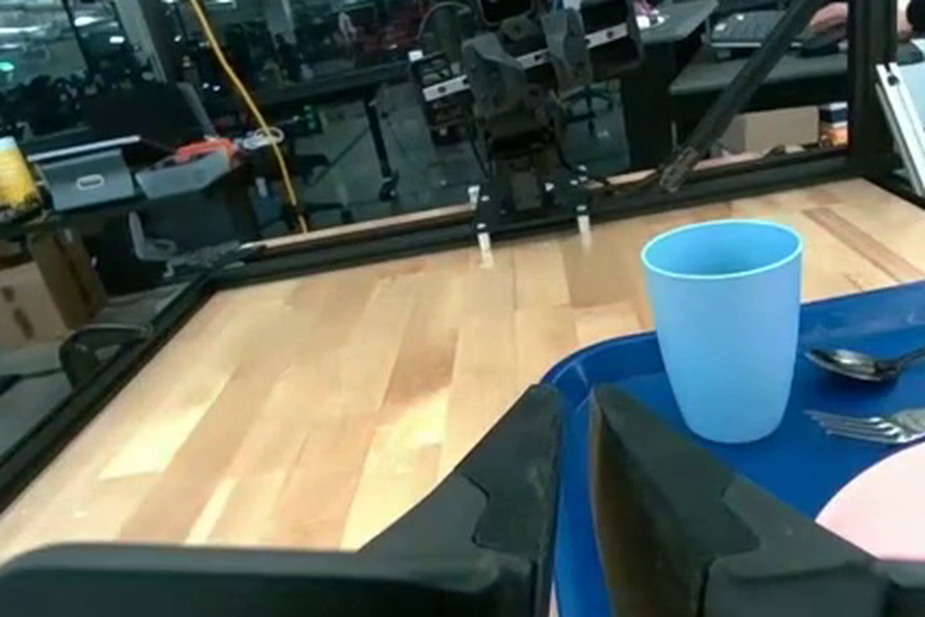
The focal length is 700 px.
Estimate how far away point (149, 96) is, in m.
3.264
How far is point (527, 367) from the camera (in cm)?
50.2
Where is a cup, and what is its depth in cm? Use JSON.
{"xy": [751, 307], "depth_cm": 32.5}
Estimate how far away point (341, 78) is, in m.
3.657
